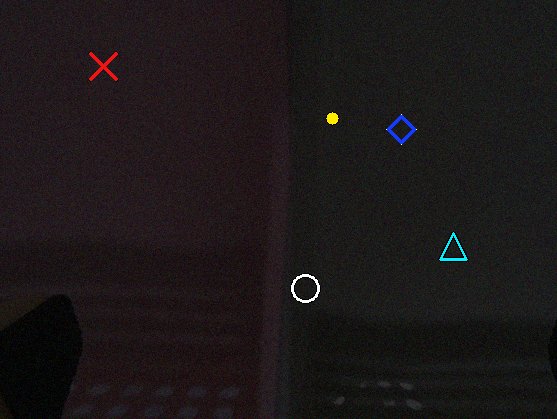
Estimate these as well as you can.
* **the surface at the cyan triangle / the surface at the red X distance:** 18.3 centimetres
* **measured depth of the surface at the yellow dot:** 21.9 centimetres
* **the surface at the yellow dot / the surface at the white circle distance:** 7.7 centimetres
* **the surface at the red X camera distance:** 22.4 centimetres
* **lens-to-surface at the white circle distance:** 21.2 centimetres
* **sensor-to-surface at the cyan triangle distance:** 22.3 centimetres
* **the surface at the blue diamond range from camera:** 21.7 centimetres
